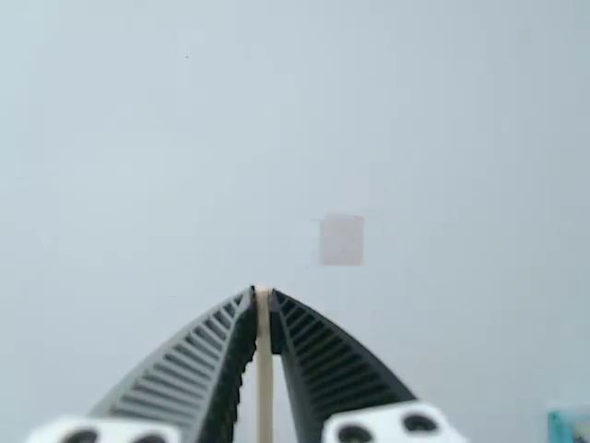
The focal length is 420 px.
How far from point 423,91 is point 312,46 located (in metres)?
0.11

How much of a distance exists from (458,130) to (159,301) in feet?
1.09

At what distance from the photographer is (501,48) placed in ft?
1.29

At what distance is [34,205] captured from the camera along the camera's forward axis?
371mm

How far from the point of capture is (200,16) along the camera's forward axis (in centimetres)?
37.1

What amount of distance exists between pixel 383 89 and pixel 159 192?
0.23 m

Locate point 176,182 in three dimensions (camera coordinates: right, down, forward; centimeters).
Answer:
(-10.4, -3.3, 39.4)

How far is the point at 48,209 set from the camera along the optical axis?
374 millimetres

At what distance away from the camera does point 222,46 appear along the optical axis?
37.4 centimetres

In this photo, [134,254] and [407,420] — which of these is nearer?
[407,420]

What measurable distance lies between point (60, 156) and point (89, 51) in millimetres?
95

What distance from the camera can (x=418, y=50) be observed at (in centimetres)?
38.8

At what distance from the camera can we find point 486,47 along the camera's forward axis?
1.289ft

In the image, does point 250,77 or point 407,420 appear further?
point 250,77

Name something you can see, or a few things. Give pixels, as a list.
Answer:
- chopstick (265, 370)

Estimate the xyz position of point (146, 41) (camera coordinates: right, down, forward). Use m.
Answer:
(-0.123, -0.154, 0.369)

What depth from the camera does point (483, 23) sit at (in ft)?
1.28
